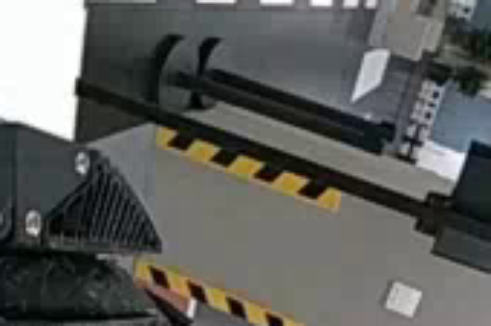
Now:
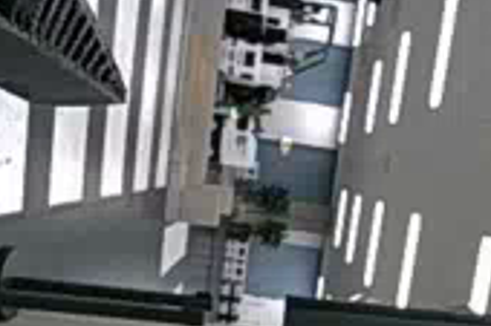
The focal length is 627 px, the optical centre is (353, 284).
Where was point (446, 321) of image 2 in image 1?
out of view
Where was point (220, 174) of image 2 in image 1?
[434, 6]
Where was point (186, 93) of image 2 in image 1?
out of view
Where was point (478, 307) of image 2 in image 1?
out of view
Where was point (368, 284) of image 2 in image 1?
out of view
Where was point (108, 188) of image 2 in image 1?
out of view
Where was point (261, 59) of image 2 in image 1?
out of view
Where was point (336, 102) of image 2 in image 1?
out of view
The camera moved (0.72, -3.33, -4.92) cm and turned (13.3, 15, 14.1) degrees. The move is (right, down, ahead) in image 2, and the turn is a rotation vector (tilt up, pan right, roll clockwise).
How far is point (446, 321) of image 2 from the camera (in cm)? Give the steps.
Match in image 1: out of view, so can't triangulate
Estimated depth ≈ 182.2 cm
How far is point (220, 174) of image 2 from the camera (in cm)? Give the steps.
Match in image 1: (434, 6)
Lens distortion: small
Without the rotation = (434, 6) rotated by (-13.3, -15, -14.1) degrees = (221, 173)
Parallax in x = 221 - 220 = 1 px, too small to triangulate
Estimated depth ≈ 834.4 cm
